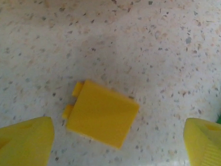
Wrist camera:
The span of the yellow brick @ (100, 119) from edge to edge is 0.039 m.
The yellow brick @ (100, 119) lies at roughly 0.118 m from the camera.
